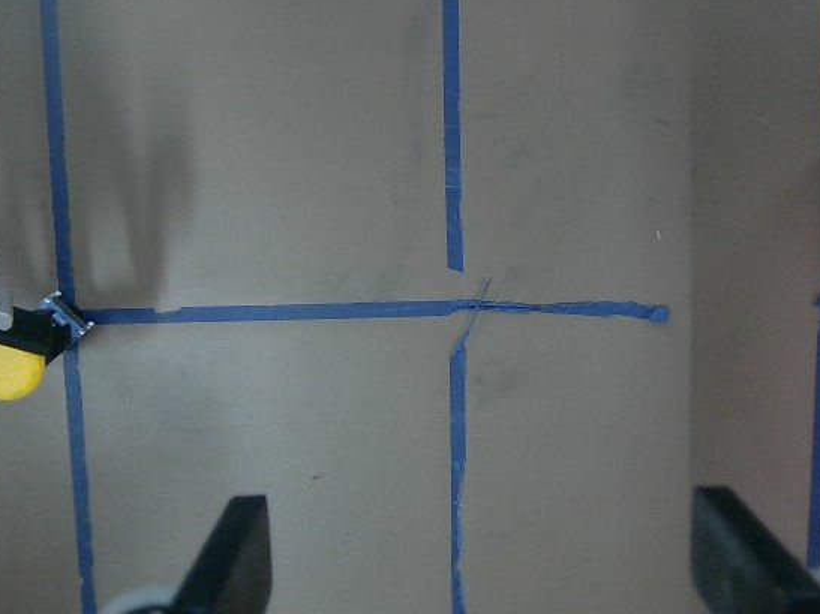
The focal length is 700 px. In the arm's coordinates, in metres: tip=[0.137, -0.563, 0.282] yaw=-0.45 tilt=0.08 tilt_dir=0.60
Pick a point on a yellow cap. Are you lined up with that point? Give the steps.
Yellow cap: pixel (3, 373)
Where the gripper would land: (430, 332)
Offset right in the image ≈ -0.221 m
Offset up in the image ≈ -0.004 m
Image right, in the arm's axes = (cos(yaw), sin(yaw)) = (cos(-0.45), sin(-0.45)) = (0.900, -0.435)
Image up, in the arm's axes = (-sin(yaw), cos(yaw)) = (0.435, 0.900)
Move = offset right × image right + offset up × image up = -0.221 × (0.900, -0.435) + (-0.004) × (0.435, 0.900) = (-0.201, 0.093) m
Target = tip + move = (0.137, -0.563) + (-0.201, 0.093) = (-0.064, -0.470) m
Length of the move = √((-0.201)² + 0.093²) = 0.221 m
Lined up (within 0.02 m)? 0.221 ≥ 0.02, so no
